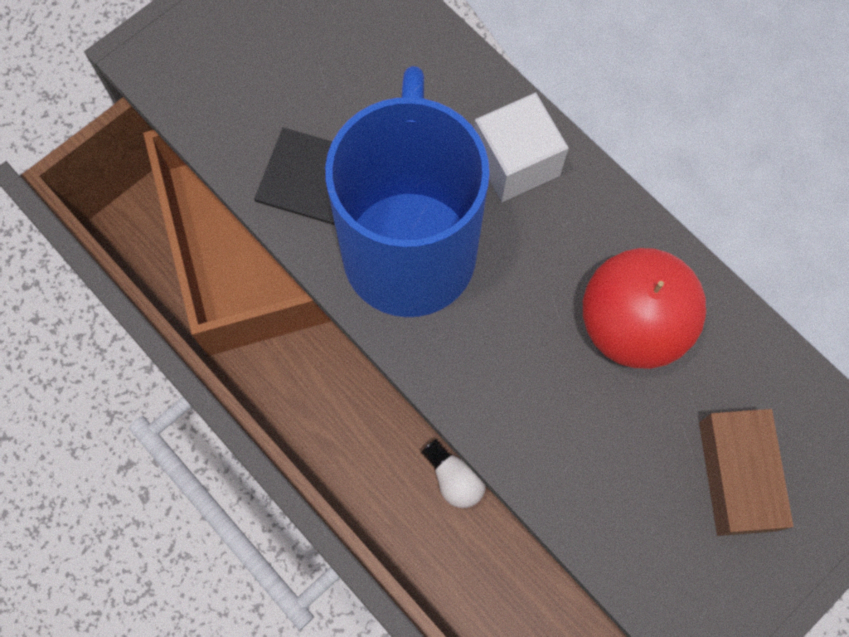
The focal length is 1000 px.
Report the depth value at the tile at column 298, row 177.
54.5 centimetres

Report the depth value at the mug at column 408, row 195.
54.2 centimetres

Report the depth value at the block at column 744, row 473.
48.0 centimetres

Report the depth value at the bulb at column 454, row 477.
58.2 centimetres

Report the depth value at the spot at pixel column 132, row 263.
64.8 centimetres

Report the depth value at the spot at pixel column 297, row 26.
57.8 centimetres

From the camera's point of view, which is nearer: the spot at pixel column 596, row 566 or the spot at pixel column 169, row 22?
the spot at pixel column 596, row 566

